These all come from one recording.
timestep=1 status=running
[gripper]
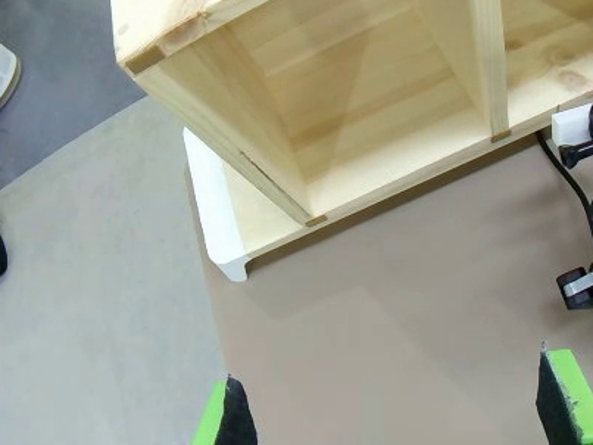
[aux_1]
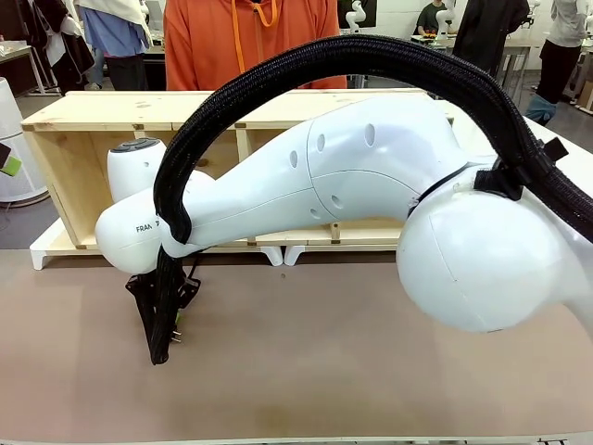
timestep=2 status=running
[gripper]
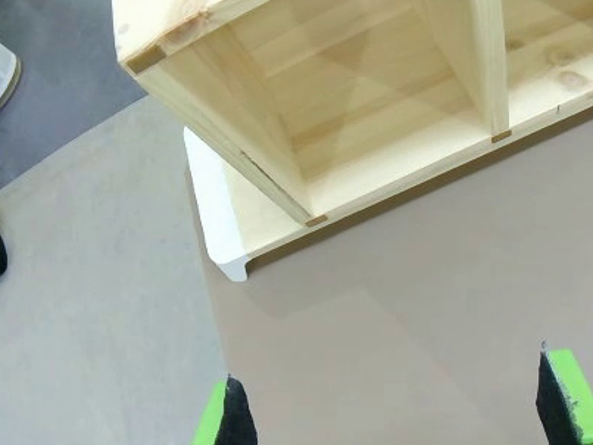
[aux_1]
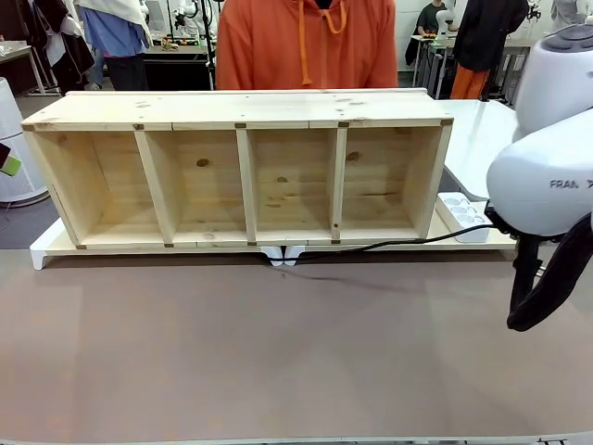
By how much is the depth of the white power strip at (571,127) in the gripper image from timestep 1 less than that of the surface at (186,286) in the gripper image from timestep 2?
1.172 metres.
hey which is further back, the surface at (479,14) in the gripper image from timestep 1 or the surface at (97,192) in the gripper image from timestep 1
The surface at (97,192) in the gripper image from timestep 1.
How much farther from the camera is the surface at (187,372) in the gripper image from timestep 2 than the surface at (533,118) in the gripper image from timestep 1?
0.987 metres.
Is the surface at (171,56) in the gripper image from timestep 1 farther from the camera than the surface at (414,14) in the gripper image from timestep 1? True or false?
False.
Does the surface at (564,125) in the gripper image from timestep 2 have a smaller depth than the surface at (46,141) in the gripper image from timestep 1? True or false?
True.
